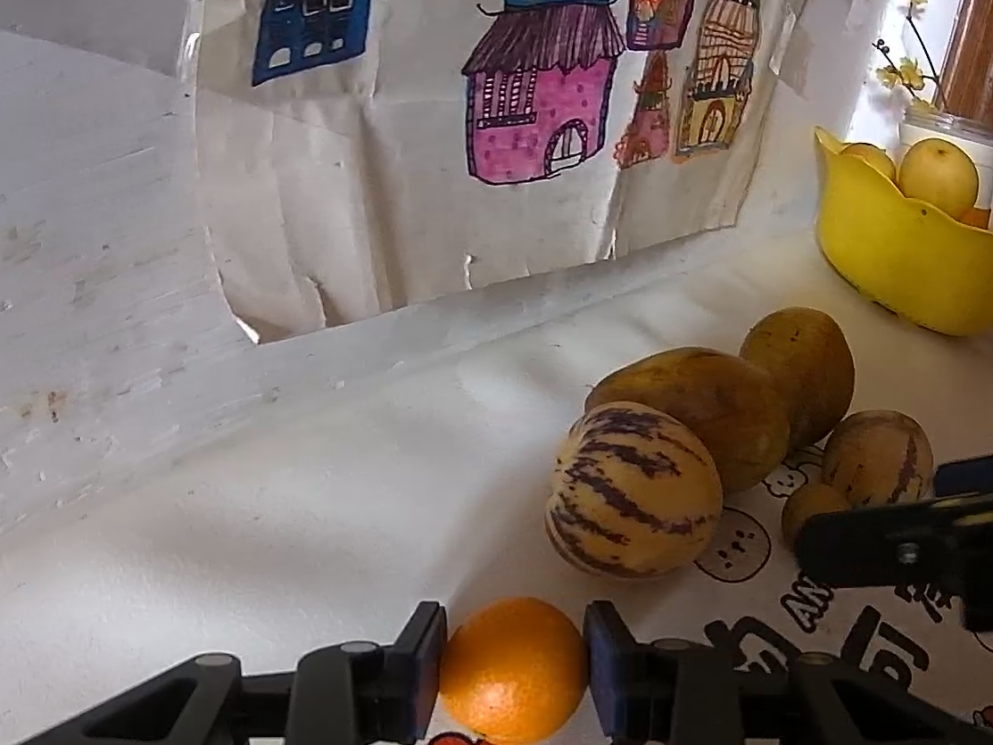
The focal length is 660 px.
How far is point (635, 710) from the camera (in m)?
0.103
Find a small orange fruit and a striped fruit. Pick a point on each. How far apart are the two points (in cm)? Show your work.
Small orange fruit: at (515, 664), depth: about 13.2 cm
Striped fruit: at (633, 507), depth: about 16.9 cm
Gap across the image: about 4.3 cm
Depth gap = 16.9 - 13.2 = 3.7 cm
Straight-line distance = sqrt(gap across the image^2 + depth gap^2) = sqrt(4.3^2 + 3.7^2) = 5.7 cm
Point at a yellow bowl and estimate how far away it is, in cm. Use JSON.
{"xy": [951, 277], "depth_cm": 37.0}
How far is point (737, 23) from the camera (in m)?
0.284
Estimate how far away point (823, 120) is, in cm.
44.8
